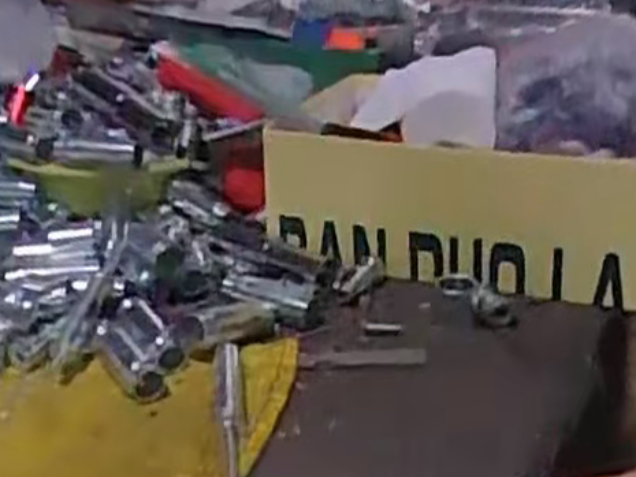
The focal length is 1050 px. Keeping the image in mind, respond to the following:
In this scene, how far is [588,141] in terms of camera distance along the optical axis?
0.84 meters

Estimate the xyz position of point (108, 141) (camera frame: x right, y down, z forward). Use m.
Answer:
(-0.174, -0.081, 0.864)

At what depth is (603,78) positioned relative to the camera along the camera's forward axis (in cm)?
82.3

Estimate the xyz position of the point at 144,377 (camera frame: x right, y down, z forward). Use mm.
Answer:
(-107, 86, 641)

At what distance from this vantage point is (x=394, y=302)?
0.76 meters

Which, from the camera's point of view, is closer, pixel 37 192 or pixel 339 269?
pixel 339 269

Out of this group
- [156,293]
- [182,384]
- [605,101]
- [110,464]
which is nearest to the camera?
[110,464]

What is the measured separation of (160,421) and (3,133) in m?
0.39

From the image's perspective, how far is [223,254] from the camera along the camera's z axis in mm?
811

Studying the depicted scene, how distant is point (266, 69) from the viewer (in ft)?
3.33

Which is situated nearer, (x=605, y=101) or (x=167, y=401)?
(x=167, y=401)

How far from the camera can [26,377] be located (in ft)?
2.15

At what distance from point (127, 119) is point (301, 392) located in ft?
1.15

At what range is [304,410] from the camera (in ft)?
2.06

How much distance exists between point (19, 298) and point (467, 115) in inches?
15.99

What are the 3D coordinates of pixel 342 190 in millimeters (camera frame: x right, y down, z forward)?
(19, -36, 802)

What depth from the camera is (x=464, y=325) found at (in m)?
0.71

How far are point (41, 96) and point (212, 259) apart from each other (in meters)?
0.30

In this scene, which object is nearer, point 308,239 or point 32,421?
point 32,421

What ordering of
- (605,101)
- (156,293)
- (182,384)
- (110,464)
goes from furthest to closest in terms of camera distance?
(605,101)
(156,293)
(182,384)
(110,464)

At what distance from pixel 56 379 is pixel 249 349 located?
12.4 centimetres

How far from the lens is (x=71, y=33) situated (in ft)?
3.82

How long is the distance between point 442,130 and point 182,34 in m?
0.34
